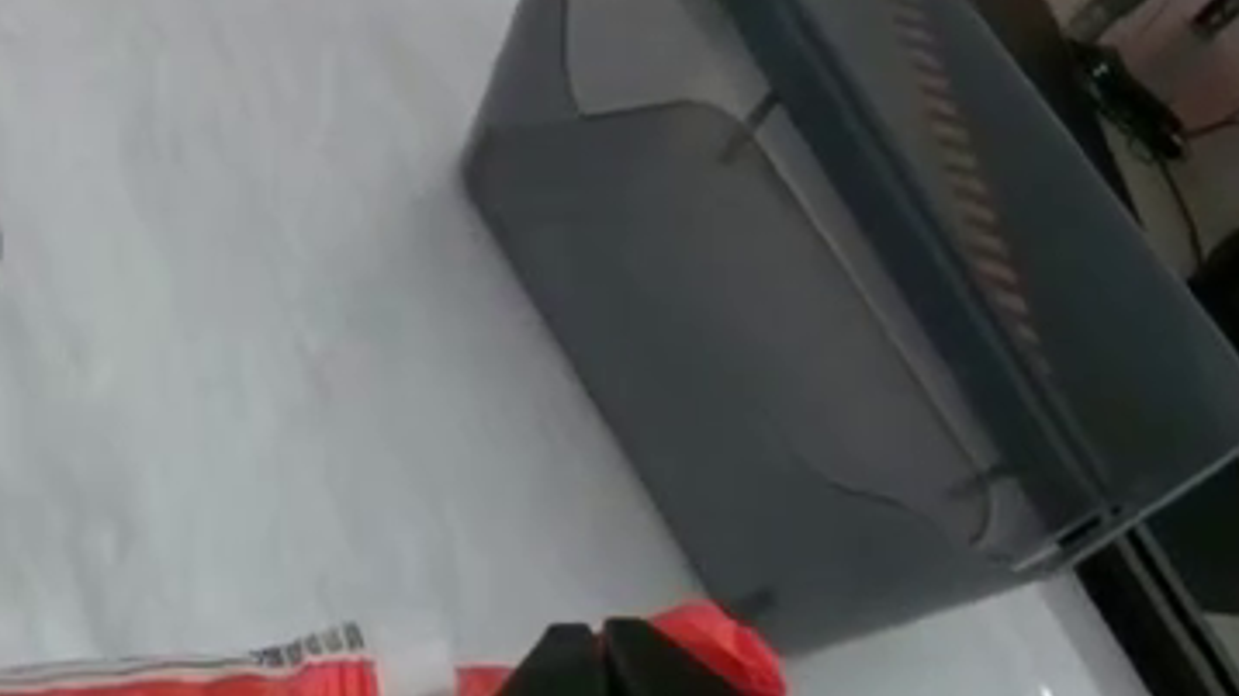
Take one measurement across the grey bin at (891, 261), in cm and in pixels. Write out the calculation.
True size ≈ 15.7 cm
Edges: (582, 384), (1037, 87)
Size in the image = √((1037 - 582)² + (384 - 87)²) = 543 px
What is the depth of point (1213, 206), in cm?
218.2
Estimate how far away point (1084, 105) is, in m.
2.235
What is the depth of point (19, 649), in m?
0.218
